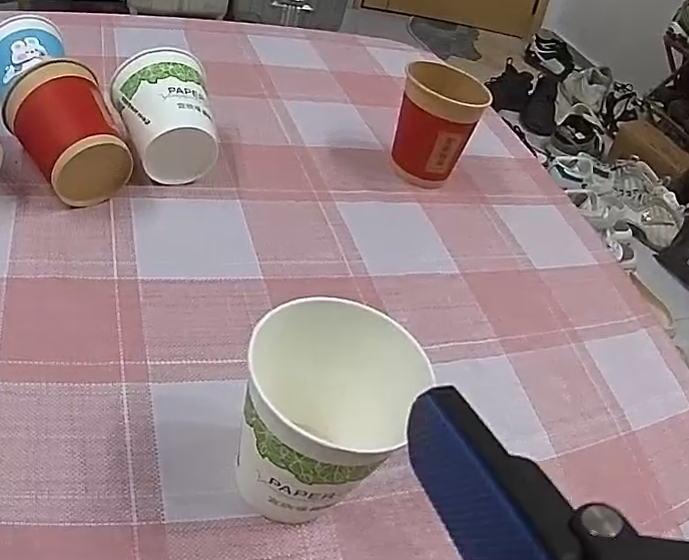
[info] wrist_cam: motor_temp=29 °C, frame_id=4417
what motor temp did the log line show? 29 °C
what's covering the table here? it's covered with a pink and white checked tablecloth.
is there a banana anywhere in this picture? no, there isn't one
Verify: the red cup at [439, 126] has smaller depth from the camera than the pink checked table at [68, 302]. No.
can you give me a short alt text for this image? paper cups on a checked tablecloth near a gripper
